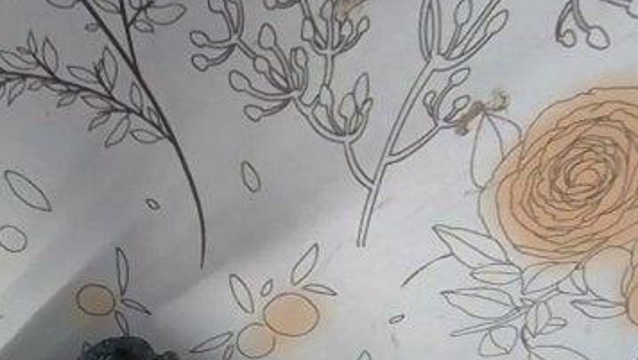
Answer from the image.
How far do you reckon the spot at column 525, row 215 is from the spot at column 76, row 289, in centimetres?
Approximately 9 centimetres.

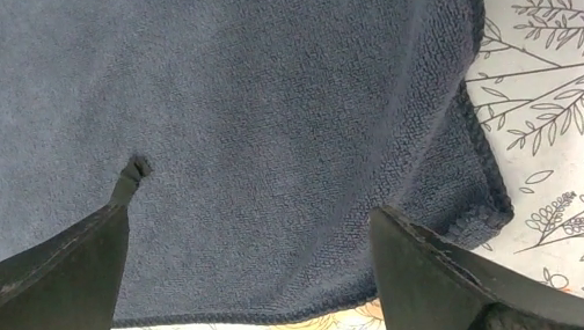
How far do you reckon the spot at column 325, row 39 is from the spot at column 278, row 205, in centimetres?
Approximately 7 centimetres.

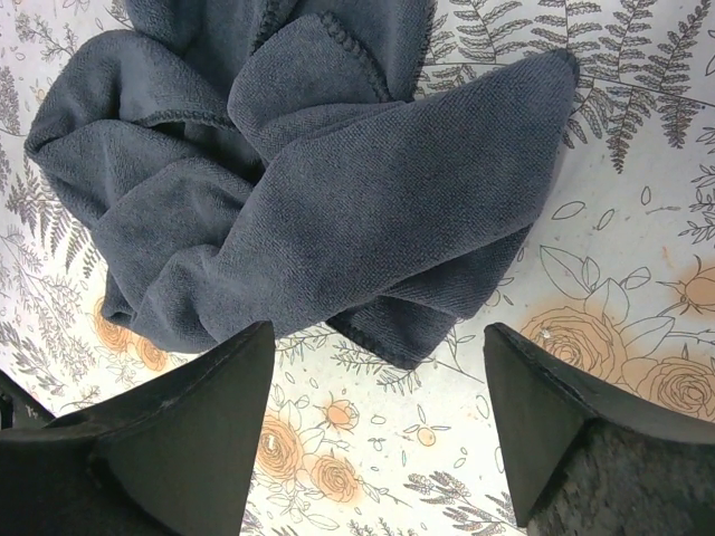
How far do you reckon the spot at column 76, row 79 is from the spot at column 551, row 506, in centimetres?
Approximately 28 centimetres.

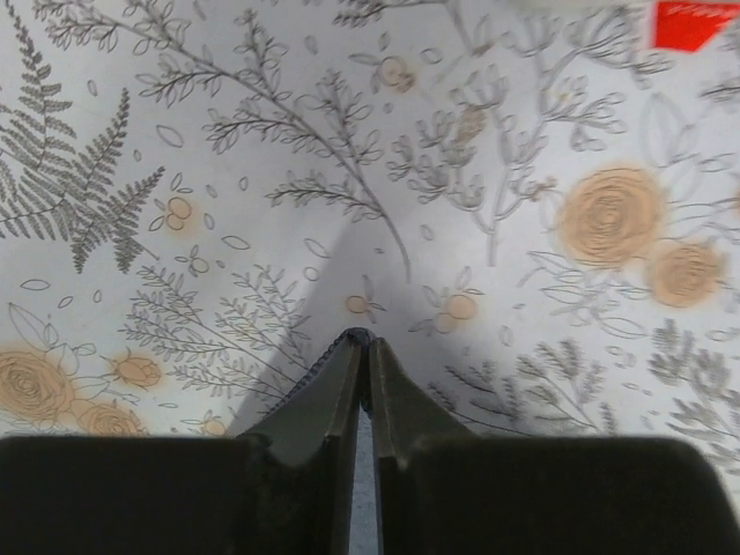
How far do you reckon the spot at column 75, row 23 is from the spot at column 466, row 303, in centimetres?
Approximately 17 centimetres.

